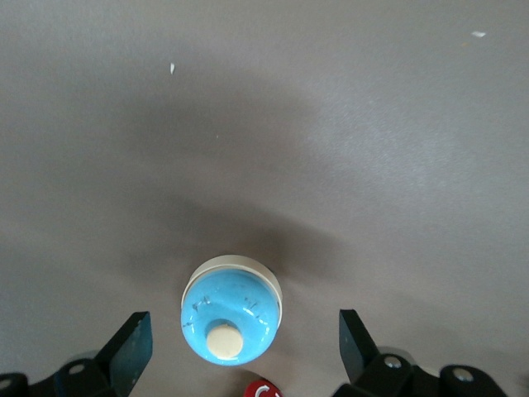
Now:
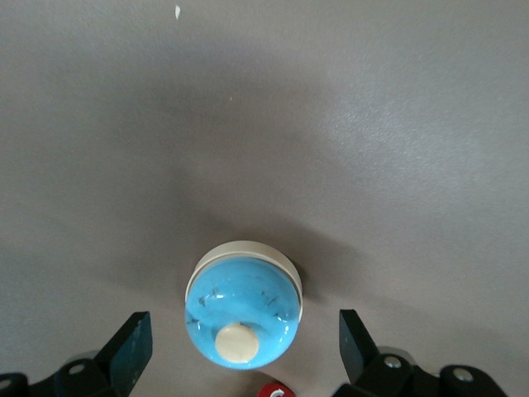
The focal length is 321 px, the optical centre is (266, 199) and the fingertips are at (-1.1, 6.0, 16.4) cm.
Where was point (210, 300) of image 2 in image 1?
[202, 306]
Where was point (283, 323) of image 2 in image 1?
[264, 325]
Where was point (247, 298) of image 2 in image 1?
[233, 303]
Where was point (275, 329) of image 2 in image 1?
[257, 330]
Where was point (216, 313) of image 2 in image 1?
[208, 316]
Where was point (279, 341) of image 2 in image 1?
[261, 341]
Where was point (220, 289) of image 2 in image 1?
[210, 296]
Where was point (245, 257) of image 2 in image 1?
[231, 269]
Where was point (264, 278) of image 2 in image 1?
[247, 286]
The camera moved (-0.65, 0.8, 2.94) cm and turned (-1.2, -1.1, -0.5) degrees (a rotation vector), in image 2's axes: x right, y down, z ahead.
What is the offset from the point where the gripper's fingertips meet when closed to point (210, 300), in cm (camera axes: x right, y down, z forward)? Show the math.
Same point in image 1: (202, 306)
Lens distortion: small
Without the rotation = (202, 306) rotated by (1.2, 1.1, 0.5) degrees = (208, 298)
Parallax in x = 208 − 210 = -2 px, too small to triangulate
Estimated depth ≈ 14.8 cm
Right of the camera = (x − centre x) × depth / focal length = (210 − 266) × 14.8 / 321 = -2.6 cm
Down from the camera = (y − centre y) × depth / focal length = (300 − 199) × 14.8 / 321 = 4.7 cm
Offset = (right, down, depth) − fingertips = (-2.6, 4.7, 14.8) − (-1.1, 6.0, 16.4) = (-1.5, -1.3, -1.6) cm
Between the fingers? maybe
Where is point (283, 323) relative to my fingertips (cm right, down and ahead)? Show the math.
Same point in image 1: (264, 325)
Lens distortion: small
Without the rotation = (264, 325) rotated by (1.2, 1.1, 0.5) degrees = (269, 317)
Parallax in x = 269 − 283 = -14 px
Pixels from centre = 269 − 266 = 3 px
Depth = (focal length × move right − pixels from centre × move ahead) / parallax = (321 × (-0.65) − 3 × 2.94) / (-14) = (-208.65 − 8.82) / (-14) = -217.47 / (-14) = 15.5 cm
Right of the camera = (x − centre x) × depth / focal length = (283 − 266) × 15.5 / 321 = 0.8 cm
Down from the camera = (y − centre y) × depth / focal length = (323 − 199) × 15.5 / 321 = 6.0 cm
Offset = (right, down, depth) − fingertips = (0.8, 6.0, 15.5) − (-1.1, 6.0, 16.4) = (1.9, 0.0, -0.9) cm
Between the fingers? yes
